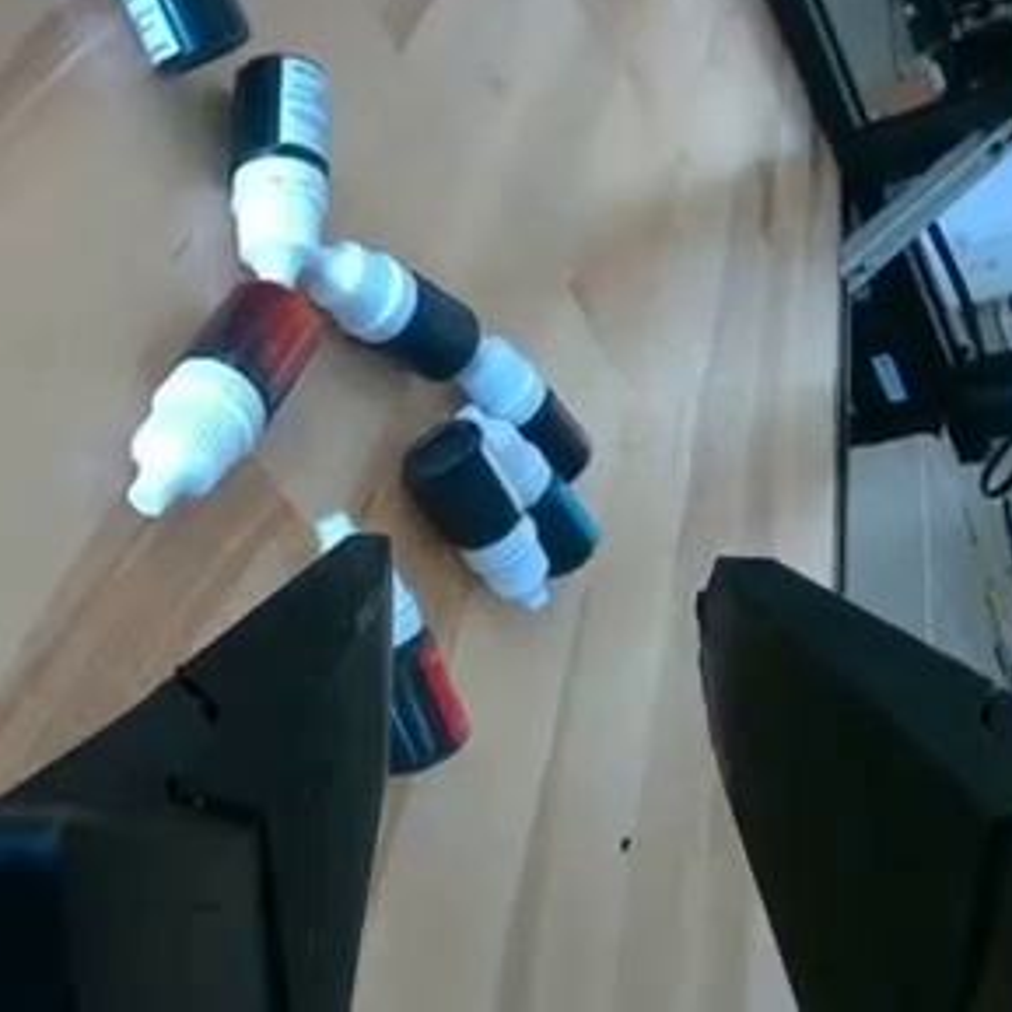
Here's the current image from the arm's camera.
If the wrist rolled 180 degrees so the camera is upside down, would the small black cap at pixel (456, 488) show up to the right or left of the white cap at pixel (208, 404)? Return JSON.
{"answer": "left"}
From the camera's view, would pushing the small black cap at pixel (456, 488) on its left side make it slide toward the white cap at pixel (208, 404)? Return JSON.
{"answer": "no"}
